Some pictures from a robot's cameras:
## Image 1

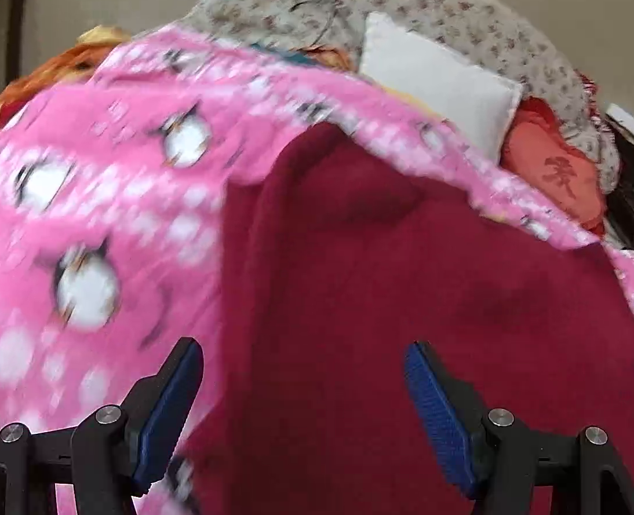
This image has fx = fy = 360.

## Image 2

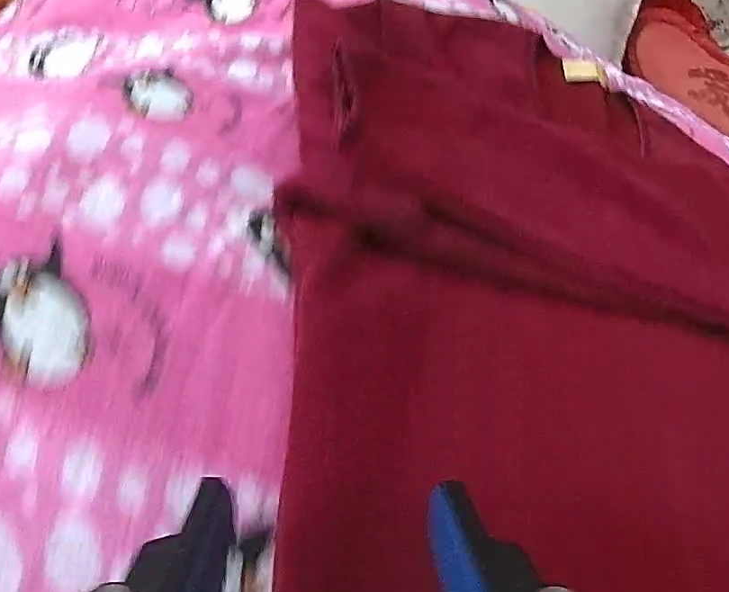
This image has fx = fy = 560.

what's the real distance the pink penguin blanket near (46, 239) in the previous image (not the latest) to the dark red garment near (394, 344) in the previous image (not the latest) approx 0.186 m
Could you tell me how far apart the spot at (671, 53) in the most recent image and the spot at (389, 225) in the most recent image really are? Looks like 0.935 m.
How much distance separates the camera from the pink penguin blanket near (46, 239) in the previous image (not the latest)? About 0.145 m.
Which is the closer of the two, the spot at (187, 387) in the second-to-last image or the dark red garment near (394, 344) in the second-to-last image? Pretty sure it's the spot at (187, 387) in the second-to-last image.
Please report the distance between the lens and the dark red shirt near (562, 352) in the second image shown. It's about 0.224 m away.
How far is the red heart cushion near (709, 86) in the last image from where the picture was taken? Roughly 0.820 m from the viewpoint.
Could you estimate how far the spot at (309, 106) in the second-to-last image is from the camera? It's about 0.277 m away.
